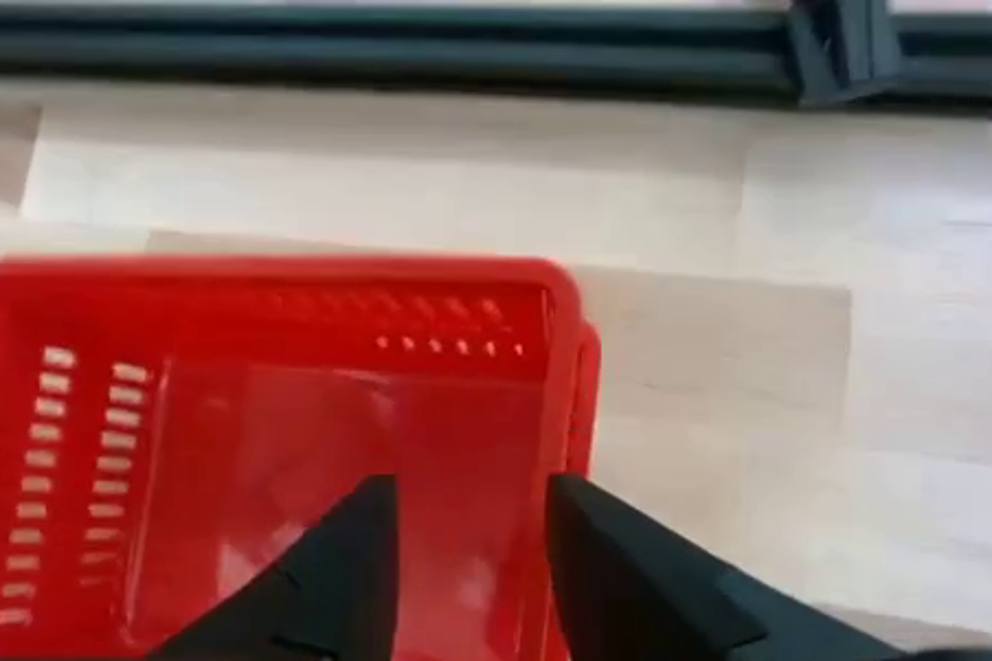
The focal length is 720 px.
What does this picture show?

A red plastic basket sits on a pale wood-look surface, with two dark gripper fingers in front of it and a dark bar along the top.

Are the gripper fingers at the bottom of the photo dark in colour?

Yes, the gripper fingers are dark.

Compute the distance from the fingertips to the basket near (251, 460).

Around 13.8 cm to the basket near (251, 460).

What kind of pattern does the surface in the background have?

It has a pale wood-grain pattern with plank-like sections in slightly different shades.

